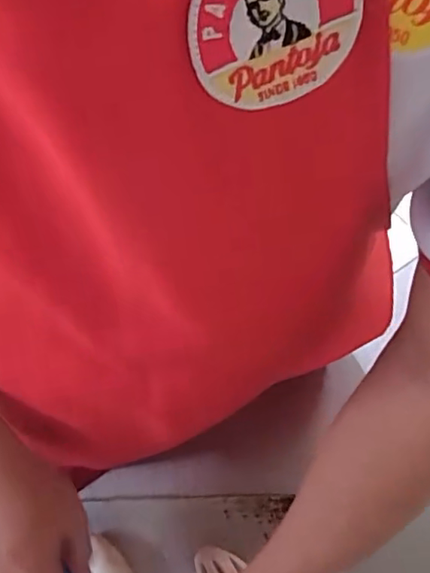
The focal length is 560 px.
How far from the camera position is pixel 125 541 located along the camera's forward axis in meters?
0.52

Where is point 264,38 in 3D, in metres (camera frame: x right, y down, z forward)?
(0.014, -0.071, 0.174)

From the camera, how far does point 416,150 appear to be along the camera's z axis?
234 mm

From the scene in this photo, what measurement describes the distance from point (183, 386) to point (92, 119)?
214mm

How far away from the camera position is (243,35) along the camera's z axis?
0.17m

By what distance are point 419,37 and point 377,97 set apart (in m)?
0.02

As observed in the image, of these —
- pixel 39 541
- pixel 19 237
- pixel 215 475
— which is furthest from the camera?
pixel 215 475

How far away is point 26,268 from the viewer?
0.27 m

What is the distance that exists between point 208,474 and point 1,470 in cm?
28.1

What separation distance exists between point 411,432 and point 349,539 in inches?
3.73

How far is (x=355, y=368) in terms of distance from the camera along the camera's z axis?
2.006 feet

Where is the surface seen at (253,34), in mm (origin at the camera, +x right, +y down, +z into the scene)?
(11, -71, 172)

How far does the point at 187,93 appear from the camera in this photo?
0.18m

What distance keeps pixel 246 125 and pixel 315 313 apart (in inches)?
7.32

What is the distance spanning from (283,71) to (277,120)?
1.7 cm

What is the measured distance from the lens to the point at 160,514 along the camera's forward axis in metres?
0.54

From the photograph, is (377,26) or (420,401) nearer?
(377,26)

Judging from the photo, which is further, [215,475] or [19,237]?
[215,475]

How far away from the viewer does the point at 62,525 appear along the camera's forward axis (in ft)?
1.26

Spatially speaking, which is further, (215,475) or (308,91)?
(215,475)

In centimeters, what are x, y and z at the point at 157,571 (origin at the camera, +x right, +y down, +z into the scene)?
(-5.6, 27.5, 51.1)

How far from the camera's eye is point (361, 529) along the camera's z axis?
1.199 feet

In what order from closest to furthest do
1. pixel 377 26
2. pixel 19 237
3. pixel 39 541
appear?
1. pixel 377 26
2. pixel 19 237
3. pixel 39 541
